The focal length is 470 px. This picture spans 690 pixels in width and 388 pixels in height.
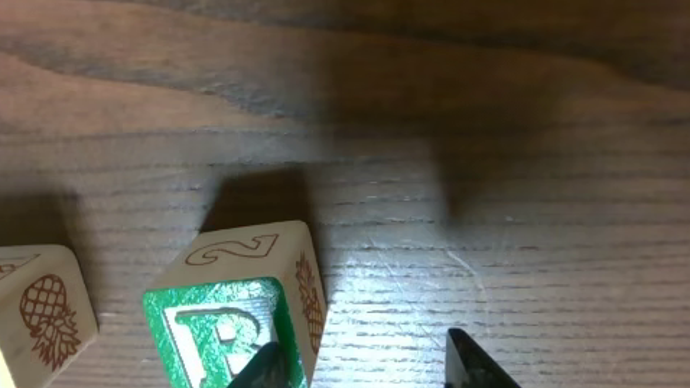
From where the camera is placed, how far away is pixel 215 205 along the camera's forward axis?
4.66 inches

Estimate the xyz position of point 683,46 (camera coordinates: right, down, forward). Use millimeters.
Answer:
(71, -31, 97)

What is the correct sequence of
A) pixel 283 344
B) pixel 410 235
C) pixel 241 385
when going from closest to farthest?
1. pixel 241 385
2. pixel 283 344
3. pixel 410 235

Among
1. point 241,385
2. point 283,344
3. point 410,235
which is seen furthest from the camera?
point 410,235

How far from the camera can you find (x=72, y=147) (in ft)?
0.39

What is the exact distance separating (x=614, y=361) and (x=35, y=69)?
16.3cm

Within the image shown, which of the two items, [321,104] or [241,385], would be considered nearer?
[241,385]

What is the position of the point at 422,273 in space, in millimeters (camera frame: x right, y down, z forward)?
(20, 20, 118)

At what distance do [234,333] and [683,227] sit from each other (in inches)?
4.12

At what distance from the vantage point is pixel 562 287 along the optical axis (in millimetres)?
116

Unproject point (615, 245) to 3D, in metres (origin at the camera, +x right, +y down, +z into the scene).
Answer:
(0.065, 0.013, 0.111)

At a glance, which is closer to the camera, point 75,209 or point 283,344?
point 283,344

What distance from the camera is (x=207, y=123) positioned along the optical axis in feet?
0.37

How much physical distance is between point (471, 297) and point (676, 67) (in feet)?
0.23

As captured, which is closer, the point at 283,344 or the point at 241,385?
the point at 241,385

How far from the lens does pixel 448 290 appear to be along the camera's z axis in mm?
119

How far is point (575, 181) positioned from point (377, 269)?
0.169 feet

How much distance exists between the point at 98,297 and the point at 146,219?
1.18 inches

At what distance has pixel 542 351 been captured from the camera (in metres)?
0.12

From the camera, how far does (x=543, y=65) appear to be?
101mm

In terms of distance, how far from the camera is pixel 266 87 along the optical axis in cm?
10.8

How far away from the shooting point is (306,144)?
11.1 cm
